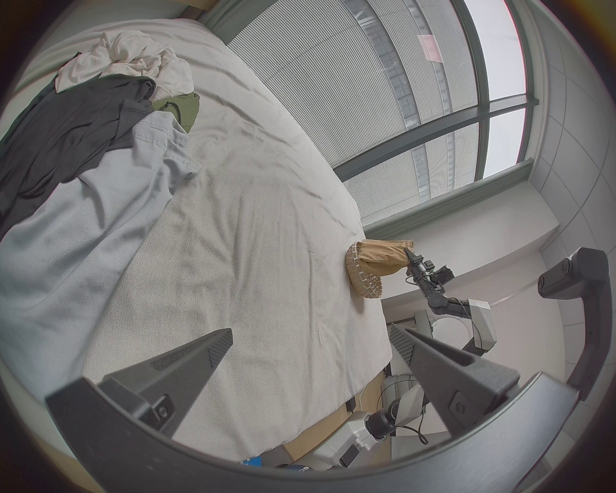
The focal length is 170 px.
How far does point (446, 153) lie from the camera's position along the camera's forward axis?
3.820 ft

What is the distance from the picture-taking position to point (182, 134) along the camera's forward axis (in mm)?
215

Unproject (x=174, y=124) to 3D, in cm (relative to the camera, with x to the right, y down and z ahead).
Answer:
(-22.7, -20.9, 19.4)

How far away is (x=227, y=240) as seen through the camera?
0.27 meters

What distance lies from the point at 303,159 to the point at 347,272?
570 millimetres

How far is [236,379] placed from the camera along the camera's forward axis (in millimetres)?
188

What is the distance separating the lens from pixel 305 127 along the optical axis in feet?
3.66

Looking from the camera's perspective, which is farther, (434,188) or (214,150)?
(434,188)

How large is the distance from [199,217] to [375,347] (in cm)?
88.6

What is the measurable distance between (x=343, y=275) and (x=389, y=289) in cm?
158.5

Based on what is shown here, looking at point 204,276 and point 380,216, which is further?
point 380,216

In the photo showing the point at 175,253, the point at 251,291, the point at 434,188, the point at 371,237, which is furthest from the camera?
the point at 371,237

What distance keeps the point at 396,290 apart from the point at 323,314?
179.8cm

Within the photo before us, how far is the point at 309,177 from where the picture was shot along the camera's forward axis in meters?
0.72

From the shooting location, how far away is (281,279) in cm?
35.3

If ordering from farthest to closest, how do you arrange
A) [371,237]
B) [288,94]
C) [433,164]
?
[371,237], [433,164], [288,94]

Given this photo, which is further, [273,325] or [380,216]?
[380,216]

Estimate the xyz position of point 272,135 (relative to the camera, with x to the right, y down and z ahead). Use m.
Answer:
(-0.127, -0.410, 0.539)

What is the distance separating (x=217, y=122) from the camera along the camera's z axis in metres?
0.32

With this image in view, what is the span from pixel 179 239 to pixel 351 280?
23.95 inches

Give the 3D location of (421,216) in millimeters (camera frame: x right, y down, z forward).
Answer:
(1372, -365, 1733)

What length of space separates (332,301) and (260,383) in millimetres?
322

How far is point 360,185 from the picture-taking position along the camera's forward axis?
153.1 cm
